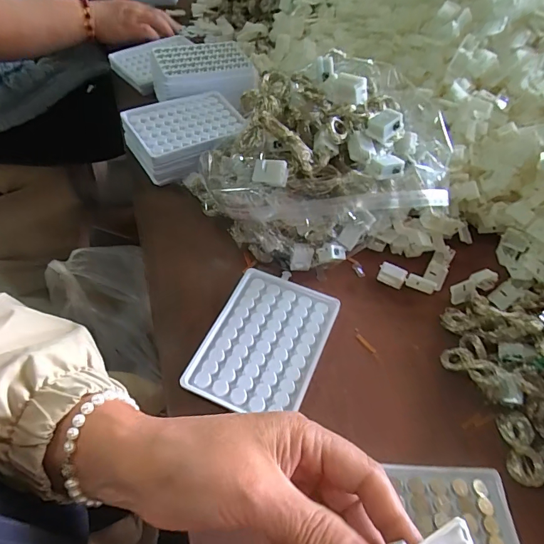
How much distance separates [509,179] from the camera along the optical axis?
429mm

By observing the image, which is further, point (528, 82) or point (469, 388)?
point (528, 82)

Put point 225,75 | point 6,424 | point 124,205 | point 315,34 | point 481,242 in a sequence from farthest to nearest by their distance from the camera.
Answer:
1. point 124,205
2. point 315,34
3. point 225,75
4. point 481,242
5. point 6,424

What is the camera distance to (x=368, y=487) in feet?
0.668

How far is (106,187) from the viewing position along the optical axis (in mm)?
1353

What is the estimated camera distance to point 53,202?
0.998 metres

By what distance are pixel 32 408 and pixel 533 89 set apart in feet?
1.828

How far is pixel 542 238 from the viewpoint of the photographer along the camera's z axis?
0.408m

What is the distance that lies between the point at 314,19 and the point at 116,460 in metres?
0.651

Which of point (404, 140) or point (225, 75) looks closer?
point (404, 140)

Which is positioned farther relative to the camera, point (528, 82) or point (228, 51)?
point (228, 51)

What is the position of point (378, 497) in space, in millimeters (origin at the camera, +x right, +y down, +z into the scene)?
(53, 111, 200)

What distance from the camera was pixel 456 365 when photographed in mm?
346

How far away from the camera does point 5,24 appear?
63.0cm

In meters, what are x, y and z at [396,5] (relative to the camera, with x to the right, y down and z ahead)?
(0.181, -0.389, 0.593)

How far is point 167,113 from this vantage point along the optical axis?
49.5 centimetres

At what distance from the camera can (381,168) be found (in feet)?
1.085

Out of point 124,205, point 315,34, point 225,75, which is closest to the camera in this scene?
point 225,75

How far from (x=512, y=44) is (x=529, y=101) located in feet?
0.267

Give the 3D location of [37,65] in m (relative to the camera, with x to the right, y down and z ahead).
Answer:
(-0.430, -0.378, 0.745)

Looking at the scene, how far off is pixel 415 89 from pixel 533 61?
13.3cm

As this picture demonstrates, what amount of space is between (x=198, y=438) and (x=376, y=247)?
296 millimetres

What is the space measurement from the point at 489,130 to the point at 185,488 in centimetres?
45.5
